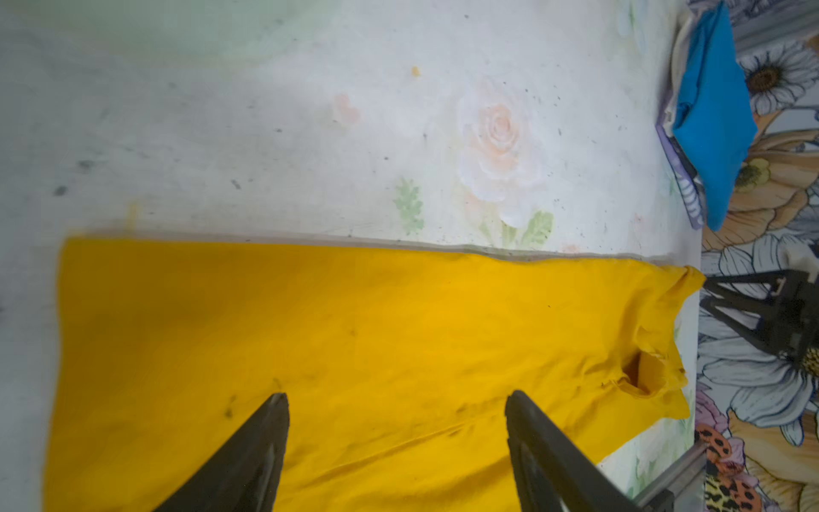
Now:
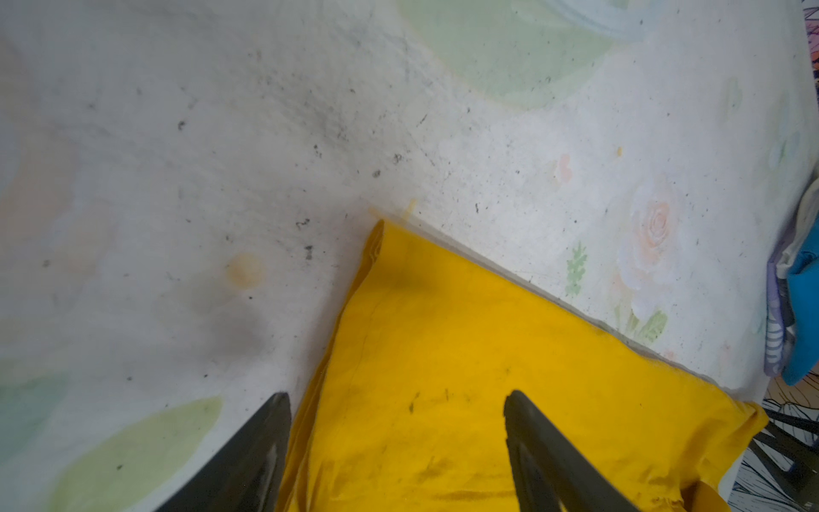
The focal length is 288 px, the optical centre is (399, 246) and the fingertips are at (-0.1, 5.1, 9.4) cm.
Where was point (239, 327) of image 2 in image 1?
out of view
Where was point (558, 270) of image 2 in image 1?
[385, 213]
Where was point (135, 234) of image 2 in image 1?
out of view
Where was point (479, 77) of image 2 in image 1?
[173, 46]
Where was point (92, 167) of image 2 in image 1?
out of view
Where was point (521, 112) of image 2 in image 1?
[254, 67]
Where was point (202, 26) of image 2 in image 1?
out of view
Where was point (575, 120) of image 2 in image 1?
[338, 55]
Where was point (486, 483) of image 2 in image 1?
[366, 449]
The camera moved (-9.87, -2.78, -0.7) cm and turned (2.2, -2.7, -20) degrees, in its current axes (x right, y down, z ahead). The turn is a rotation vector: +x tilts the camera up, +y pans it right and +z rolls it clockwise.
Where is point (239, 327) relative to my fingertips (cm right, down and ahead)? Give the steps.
In image 1: out of view, so can't triangulate
Depth by eye: about 10.6 cm
Right of the camera: about -5.9 cm
Down from the camera: about 2.8 cm
From the fingertips = (right, down, depth) - fingertips = (-5.9, 2.8, 10.6) - (-0.1, 5.1, 9.4) = (-5.8, -2.3, 1.2) cm
Between the fingers? no
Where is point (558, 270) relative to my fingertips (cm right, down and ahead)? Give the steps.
In image 1: (385, 213)
Lens distortion: small
Without the rotation = (385, 213) rotated by (-2.2, 2.7, 20) degrees = (409, 224)
Parallax in x = 409 - 558 = -149 px
Pixels from centre = 409 - 399 = 10 px
Depth = (focal length * move right - pixels from centre * move ahead) / parallax = (288 * (-9.87) - 10 * (-0.7)) / (-149) = (-2842.56 - (-7)) / (-149) = -2835.56 / (-149) = 19.0 cm
Right of the camera = (x - centre x) * depth / focal length = (558 - 399) * 19.0 / 288 = 10.5 cm
Down from the camera = (y - centre y) * depth / focal length = (270 - 246) * 19.0 / 288 = 1.6 cm
From the fingertips = (right, down, depth) - fingertips = (10.5, 1.6, 19.0) - (-0.1, 5.1, 9.4) = (10.6, -3.5, 9.6) cm
Between the fingers? no
